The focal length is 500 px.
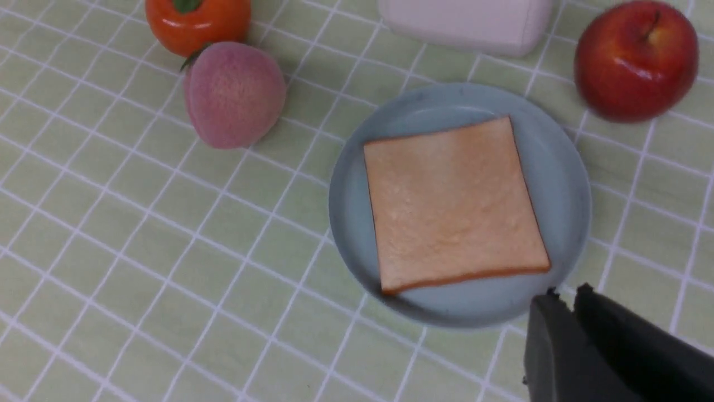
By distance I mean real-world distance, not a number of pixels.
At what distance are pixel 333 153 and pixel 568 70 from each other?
0.662ft

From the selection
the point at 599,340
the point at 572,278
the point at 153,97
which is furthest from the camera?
the point at 153,97

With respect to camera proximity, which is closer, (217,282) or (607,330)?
(607,330)

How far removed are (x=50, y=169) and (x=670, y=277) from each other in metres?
0.507

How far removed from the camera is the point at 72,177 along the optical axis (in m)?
0.448

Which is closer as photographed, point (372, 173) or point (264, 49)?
point (372, 173)

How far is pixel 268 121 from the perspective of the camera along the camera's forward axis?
1.315ft

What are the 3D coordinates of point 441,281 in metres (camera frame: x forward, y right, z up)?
(0.347, 0.051, -0.049)

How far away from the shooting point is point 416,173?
0.363m

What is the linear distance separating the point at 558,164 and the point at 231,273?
0.258 meters

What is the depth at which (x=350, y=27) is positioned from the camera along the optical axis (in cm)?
46.5

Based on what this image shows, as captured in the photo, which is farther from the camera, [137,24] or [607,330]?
[137,24]

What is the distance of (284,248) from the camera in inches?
15.39

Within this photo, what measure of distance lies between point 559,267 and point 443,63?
0.197m

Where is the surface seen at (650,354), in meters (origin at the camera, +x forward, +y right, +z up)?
(0.085, 0.047, -0.024)

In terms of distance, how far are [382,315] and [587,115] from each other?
0.220 m

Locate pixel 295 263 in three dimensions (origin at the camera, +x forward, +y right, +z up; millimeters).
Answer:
(385, -55, -41)

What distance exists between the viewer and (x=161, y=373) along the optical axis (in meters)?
0.367

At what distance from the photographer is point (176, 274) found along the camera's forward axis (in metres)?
0.396

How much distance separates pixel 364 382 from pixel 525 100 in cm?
23.8

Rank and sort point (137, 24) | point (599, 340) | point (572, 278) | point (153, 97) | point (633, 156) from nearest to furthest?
point (599, 340) < point (572, 278) < point (633, 156) < point (153, 97) < point (137, 24)

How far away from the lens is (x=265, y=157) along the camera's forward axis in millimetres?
426

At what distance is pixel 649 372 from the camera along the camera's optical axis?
8.1 centimetres
